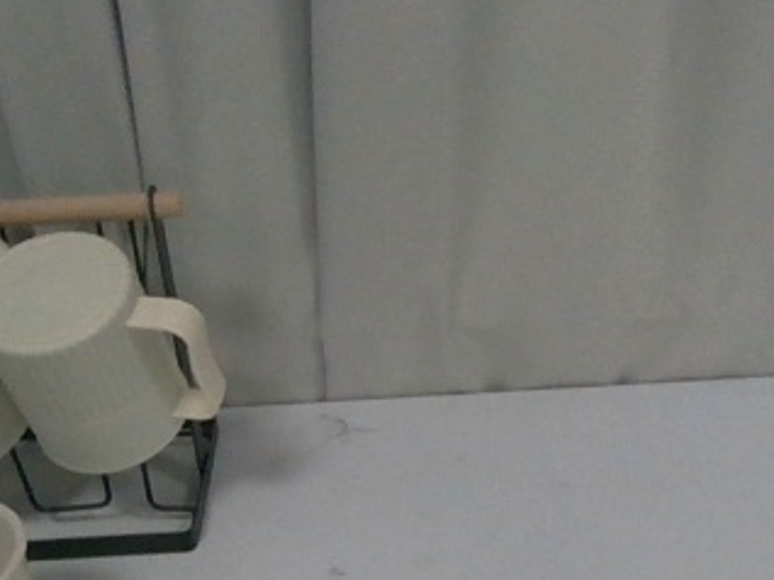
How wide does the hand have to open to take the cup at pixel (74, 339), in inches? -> 3.3 inches.
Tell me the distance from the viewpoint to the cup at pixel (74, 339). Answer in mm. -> 414 millimeters.
